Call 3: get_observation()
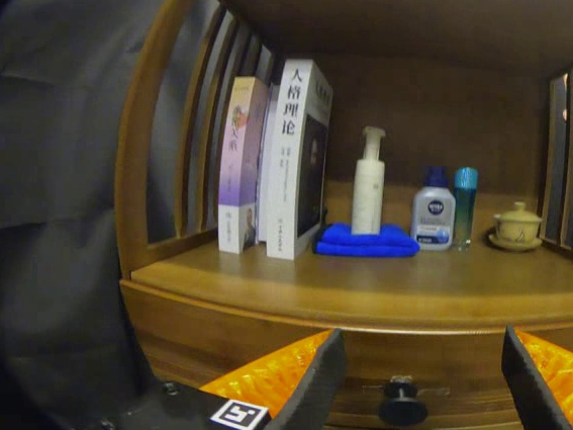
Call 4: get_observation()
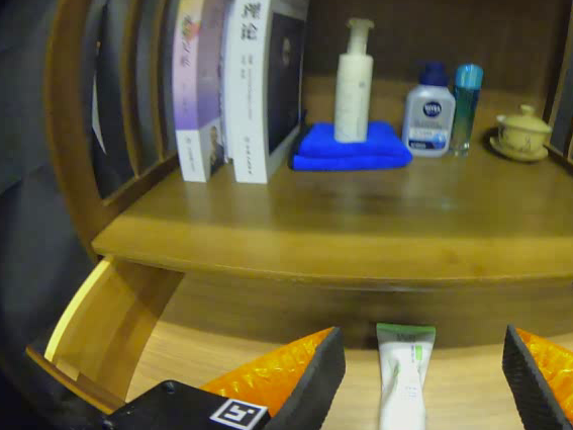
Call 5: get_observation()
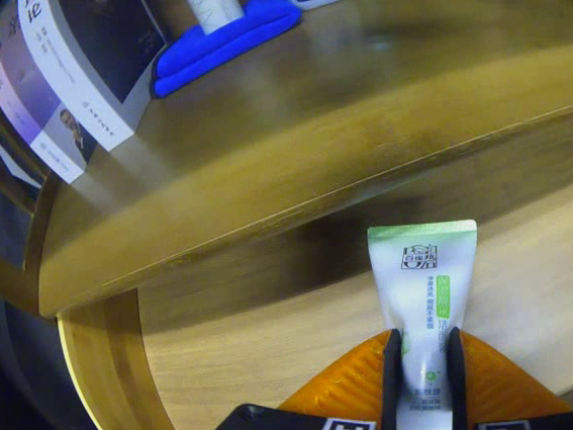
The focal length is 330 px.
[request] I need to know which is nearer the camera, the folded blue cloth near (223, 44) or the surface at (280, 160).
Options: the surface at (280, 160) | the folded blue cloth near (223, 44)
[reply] the surface at (280, 160)
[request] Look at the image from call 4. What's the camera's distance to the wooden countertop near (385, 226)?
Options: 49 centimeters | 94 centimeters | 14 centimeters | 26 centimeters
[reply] 26 centimeters
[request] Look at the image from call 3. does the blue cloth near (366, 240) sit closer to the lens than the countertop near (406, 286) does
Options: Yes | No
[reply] No
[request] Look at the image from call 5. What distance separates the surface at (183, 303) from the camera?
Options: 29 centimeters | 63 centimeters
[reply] 29 centimeters
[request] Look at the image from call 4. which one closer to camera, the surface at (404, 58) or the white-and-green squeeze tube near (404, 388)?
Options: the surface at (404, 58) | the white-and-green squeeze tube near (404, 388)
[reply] the white-and-green squeeze tube near (404, 388)
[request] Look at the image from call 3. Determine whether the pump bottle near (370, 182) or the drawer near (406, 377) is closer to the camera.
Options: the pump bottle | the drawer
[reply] the drawer
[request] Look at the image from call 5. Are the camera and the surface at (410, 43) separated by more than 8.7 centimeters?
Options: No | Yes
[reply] Yes
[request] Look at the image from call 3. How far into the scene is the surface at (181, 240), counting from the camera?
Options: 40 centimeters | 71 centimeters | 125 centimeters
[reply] 40 centimeters
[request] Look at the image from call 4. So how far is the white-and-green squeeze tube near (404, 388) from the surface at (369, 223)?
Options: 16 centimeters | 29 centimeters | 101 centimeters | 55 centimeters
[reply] 16 centimeters
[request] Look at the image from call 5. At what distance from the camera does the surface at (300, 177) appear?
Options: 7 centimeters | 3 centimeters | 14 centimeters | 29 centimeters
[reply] 14 centimeters
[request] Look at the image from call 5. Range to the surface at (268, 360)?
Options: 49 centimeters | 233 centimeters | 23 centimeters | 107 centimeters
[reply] 23 centimeters
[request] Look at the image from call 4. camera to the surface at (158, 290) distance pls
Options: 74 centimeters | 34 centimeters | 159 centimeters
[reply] 34 centimeters
